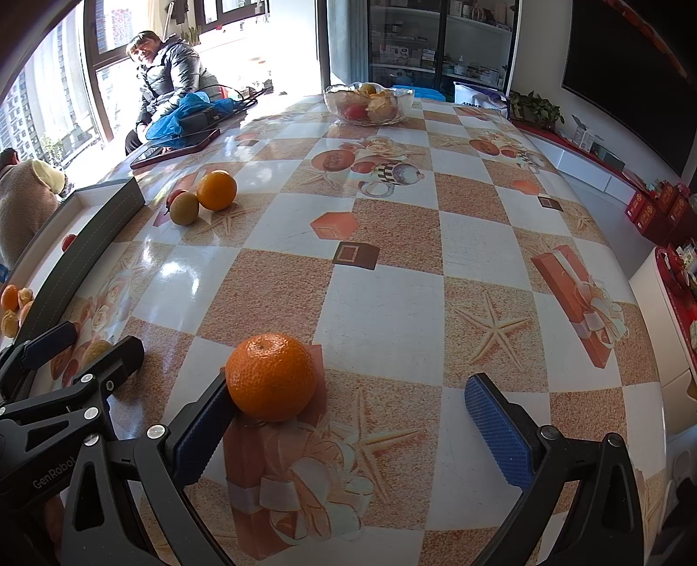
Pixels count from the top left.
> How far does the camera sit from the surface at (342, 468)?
9.2cm
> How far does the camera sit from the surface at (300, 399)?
9.3cm
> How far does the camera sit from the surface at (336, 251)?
16.1cm
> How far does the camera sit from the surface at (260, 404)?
8.6cm
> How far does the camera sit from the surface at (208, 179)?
17.2cm
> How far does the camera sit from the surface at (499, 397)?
8.4cm
